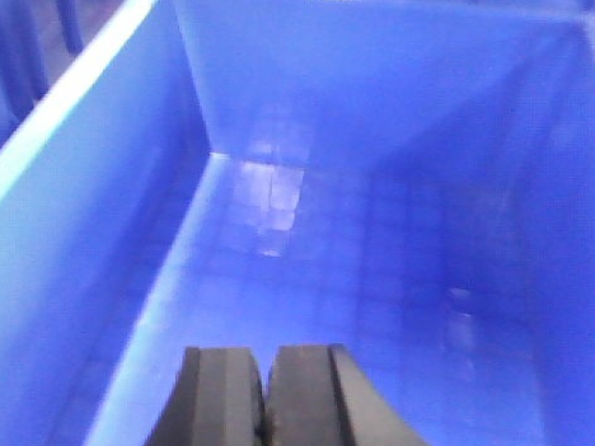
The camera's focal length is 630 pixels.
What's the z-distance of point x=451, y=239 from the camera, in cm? I'd say 54.4 centimeters.
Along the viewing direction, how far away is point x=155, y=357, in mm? The camera is 434 millimeters from point x=155, y=357.
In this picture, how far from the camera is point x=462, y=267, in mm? Estimated at 520 millimeters.
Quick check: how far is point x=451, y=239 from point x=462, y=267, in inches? That's roughly 1.3 inches.
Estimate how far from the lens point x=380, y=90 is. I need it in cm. The camera is 54.7 centimeters from point x=380, y=90.
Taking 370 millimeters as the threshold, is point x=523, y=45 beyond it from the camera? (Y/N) Y
